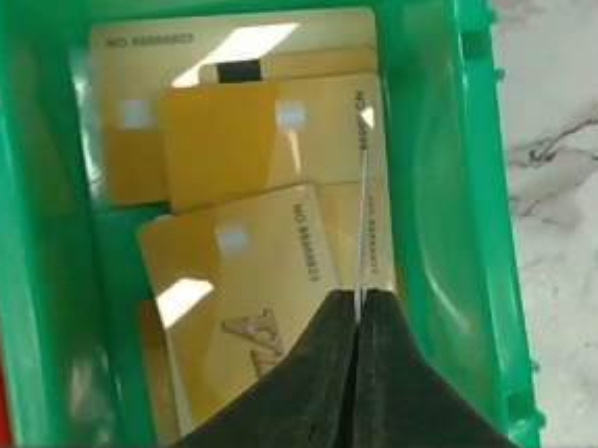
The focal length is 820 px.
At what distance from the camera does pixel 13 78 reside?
19.2 cm

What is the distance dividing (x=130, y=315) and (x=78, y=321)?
0.133 feet

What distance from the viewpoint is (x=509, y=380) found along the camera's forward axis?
0.649 feet

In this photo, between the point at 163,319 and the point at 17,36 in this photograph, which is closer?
the point at 17,36

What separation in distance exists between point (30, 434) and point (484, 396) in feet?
0.36

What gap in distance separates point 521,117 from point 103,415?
0.16 metres

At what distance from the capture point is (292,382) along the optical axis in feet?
0.33

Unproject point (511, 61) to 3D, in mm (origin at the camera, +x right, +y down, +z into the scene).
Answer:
(73, -56, 273)

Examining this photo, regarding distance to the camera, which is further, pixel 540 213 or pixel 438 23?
pixel 540 213

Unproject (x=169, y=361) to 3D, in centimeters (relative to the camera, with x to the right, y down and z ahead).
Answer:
(-3.9, 4.2, 25.9)

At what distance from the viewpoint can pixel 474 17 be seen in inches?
7.50

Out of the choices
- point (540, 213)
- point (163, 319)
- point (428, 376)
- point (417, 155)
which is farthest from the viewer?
point (540, 213)

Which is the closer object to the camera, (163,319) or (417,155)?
(417,155)

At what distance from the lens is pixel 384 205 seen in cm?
25.4

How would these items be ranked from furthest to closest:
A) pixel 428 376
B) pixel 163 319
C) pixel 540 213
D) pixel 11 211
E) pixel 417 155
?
1. pixel 540 213
2. pixel 163 319
3. pixel 417 155
4. pixel 11 211
5. pixel 428 376

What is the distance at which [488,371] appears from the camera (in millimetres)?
202

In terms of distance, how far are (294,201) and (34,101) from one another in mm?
80

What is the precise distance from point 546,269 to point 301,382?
19.8 centimetres

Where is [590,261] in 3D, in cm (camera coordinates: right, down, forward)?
(10.3, 1.3, 28.0)

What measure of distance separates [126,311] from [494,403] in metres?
0.12

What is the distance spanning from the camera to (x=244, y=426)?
0.289 feet

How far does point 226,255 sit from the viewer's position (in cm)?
25.1

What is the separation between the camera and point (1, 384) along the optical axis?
7.48 inches
